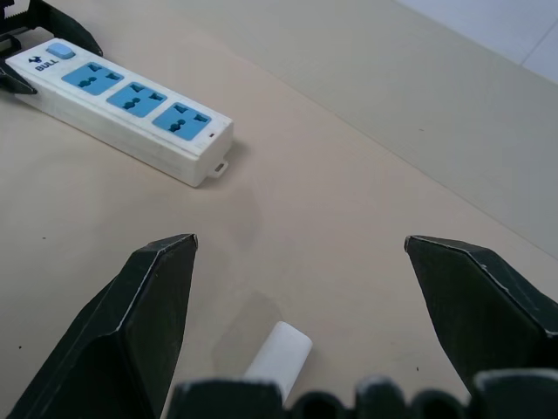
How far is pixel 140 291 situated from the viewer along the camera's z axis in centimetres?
6.5

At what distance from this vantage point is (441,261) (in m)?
0.08

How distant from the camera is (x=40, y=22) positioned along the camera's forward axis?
0.31 m

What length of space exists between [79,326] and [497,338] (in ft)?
0.25

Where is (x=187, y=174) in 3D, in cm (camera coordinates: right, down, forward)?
(-6.6, -2.6, 26.5)

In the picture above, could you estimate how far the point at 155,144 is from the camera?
250 millimetres

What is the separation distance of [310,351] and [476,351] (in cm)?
15.9

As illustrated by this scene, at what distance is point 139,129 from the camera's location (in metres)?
0.25

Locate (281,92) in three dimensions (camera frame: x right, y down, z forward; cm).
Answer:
(0.8, -13.6, 40.4)

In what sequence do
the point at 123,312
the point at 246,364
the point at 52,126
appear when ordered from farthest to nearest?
the point at 52,126, the point at 246,364, the point at 123,312

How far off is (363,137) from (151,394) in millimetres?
365

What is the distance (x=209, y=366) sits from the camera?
0.20 meters

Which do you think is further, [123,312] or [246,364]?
[246,364]

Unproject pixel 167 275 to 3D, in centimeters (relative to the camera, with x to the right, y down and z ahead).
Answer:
(-2.3, 1.5, 7.7)

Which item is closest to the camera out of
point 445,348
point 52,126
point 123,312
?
point 123,312

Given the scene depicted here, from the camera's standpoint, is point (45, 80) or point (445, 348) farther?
point (45, 80)

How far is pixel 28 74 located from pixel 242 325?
0.24 metres

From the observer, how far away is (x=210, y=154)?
10.47 inches

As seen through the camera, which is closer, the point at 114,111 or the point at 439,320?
the point at 439,320

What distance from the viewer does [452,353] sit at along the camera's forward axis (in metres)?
0.08

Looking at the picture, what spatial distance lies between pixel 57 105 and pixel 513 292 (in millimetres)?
307

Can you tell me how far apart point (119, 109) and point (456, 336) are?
0.26 metres

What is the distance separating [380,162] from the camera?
0.37 meters
